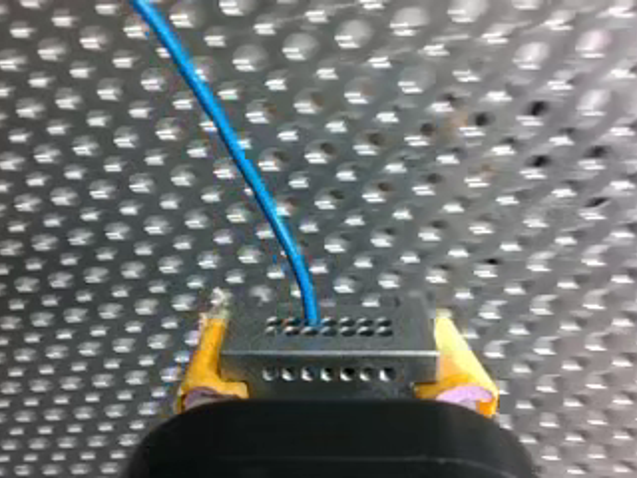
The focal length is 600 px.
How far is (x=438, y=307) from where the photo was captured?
258 millimetres

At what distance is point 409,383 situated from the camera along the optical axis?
0.367ft

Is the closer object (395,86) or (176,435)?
(176,435)

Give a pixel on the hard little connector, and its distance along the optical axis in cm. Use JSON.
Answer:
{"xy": [329, 349], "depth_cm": 11.1}

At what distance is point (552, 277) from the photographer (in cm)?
24.2

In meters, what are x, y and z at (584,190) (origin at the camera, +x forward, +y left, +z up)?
(0.225, -0.099, 0.018)

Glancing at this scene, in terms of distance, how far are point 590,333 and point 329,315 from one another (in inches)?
6.69

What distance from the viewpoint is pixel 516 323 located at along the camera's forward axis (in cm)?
25.5

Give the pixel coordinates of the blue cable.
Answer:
(235, 150)

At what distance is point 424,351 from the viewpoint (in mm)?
110

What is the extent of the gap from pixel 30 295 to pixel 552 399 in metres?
0.254

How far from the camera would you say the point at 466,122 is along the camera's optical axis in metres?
0.223

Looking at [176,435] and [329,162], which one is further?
[329,162]

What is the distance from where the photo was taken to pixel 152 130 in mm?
250

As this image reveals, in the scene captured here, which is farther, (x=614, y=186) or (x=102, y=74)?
(x=102, y=74)

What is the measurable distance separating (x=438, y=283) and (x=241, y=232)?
88 mm

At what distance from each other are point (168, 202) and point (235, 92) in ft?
0.197

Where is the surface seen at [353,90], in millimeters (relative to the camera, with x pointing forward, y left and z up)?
(228, -13, 56)

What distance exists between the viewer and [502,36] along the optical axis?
0.209 m
